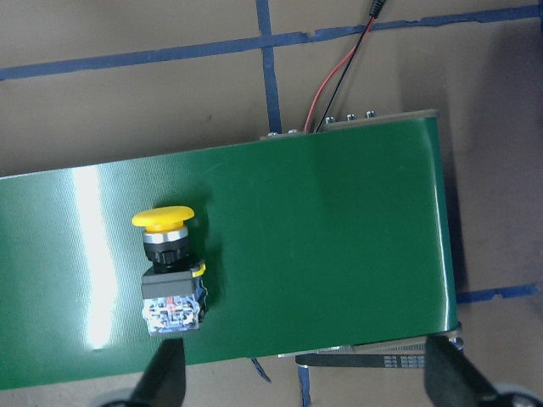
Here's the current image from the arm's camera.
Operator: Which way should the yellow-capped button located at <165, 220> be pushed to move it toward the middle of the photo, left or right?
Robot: right
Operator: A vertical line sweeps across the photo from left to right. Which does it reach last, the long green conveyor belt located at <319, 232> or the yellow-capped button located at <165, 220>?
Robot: the long green conveyor belt
